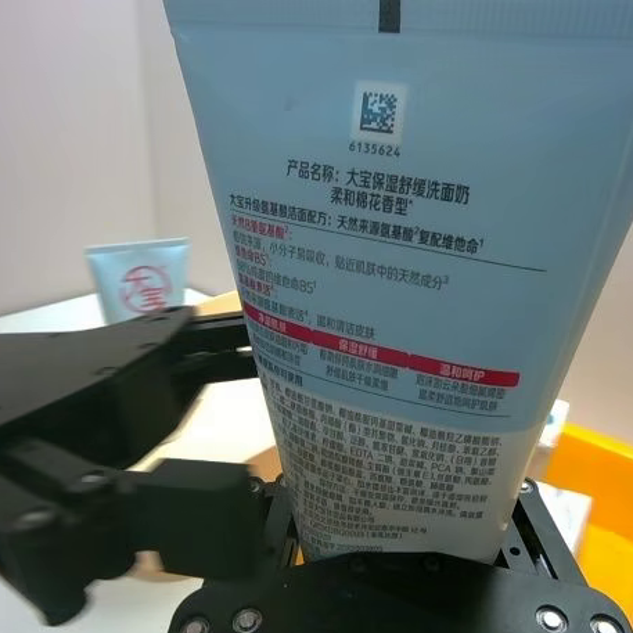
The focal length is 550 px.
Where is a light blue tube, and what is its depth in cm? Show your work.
Location: (140, 276)
Edges: (96, 285), (185, 276)
Size in the image = √((185 − 96)² + (285 − 276)²) = 89 px
True size ≈ 6.9 cm
Depth = focal length × true size / size in the image = 550 × 6.9 / 89 = 42.6 cm
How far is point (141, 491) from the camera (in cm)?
8.8
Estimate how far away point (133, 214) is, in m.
0.824
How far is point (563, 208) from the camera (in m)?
0.073
